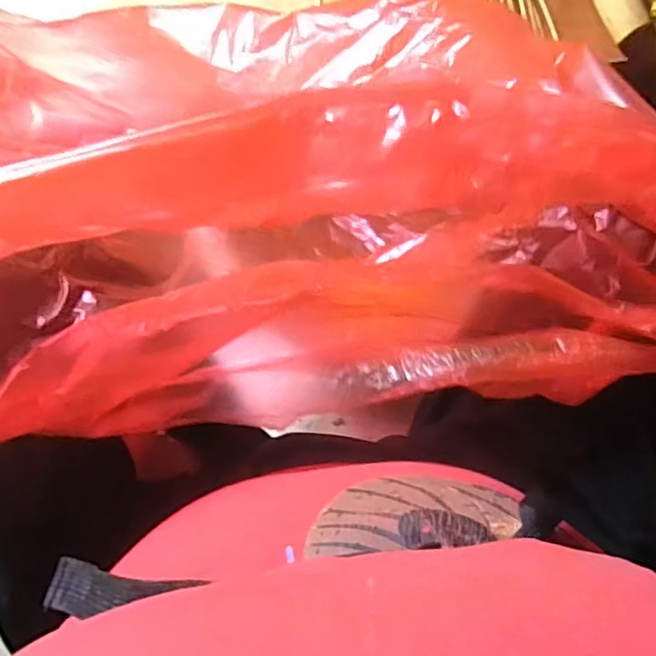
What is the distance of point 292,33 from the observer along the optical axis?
389 millimetres

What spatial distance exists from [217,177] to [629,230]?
0.204 metres

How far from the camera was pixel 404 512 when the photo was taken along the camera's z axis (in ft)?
0.871

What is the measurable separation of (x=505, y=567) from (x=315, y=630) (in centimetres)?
6.6

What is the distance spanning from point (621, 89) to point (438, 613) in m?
0.285

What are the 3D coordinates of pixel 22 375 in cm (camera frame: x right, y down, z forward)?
(-13.7, 2.5, 31.2)

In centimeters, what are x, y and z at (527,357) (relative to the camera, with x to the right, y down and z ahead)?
(9.8, 1.5, 29.3)

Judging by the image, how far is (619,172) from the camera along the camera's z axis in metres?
0.248

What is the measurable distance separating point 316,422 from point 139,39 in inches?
18.45

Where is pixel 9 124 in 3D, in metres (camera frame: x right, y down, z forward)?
(-0.149, -0.094, 0.345)

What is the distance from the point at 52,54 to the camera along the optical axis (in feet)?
1.277

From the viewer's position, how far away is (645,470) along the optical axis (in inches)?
13.71

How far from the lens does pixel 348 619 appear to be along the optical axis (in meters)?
0.178

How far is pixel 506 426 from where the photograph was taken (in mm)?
375

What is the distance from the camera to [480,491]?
299 mm

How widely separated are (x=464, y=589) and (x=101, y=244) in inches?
12.41

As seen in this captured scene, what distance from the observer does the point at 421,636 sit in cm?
16.6
